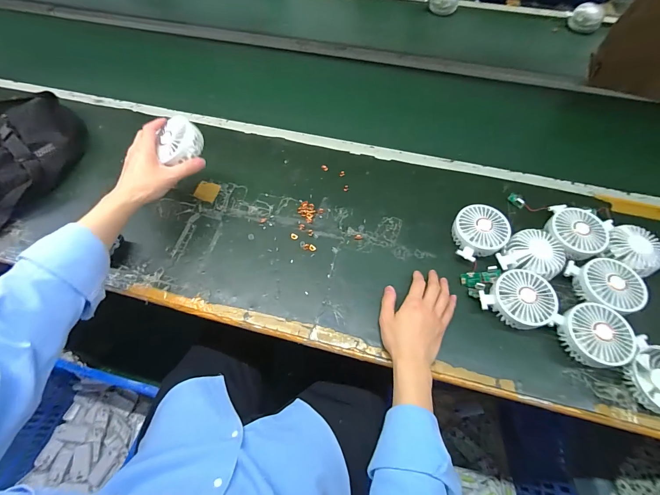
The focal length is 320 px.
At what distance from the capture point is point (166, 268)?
0.544 m

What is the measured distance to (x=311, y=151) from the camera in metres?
0.675

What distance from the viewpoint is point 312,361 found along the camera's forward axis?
1148 millimetres

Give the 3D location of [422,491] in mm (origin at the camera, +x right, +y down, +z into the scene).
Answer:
(94, 250, 327)

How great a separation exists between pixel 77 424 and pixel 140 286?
2.540 feet

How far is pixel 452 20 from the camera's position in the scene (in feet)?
3.317

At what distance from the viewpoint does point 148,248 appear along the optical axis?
0.568m

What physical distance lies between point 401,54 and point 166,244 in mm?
785

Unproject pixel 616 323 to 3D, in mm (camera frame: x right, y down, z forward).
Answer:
(403, 107, 450)

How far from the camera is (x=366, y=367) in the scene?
1069 mm

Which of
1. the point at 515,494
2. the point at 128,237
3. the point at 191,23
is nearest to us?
the point at 128,237

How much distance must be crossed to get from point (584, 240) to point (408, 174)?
12.42 inches

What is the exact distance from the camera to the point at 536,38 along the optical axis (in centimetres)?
96.3

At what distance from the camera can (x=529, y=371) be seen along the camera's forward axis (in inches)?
18.12

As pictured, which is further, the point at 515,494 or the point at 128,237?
the point at 515,494

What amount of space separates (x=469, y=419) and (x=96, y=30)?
1.617m

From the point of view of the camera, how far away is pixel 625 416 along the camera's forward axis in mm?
427

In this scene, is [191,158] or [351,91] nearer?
[191,158]

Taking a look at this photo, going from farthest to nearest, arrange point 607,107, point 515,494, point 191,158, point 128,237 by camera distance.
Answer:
1. point 515,494
2. point 607,107
3. point 128,237
4. point 191,158

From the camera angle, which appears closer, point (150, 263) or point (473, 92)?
point (150, 263)

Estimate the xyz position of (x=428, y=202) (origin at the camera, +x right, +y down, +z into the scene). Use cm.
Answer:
(18.8, -8.6, 60.9)

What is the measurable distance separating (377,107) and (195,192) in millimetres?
454

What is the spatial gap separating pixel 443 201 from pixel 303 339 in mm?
365
